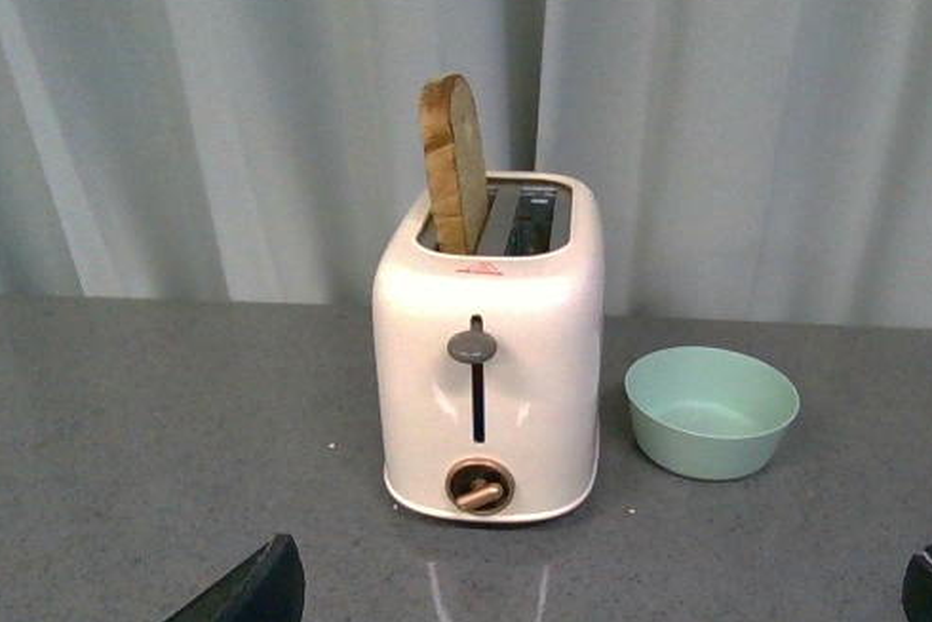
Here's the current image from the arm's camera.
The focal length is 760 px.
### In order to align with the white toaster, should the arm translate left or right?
left

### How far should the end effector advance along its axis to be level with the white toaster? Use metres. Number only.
0.27

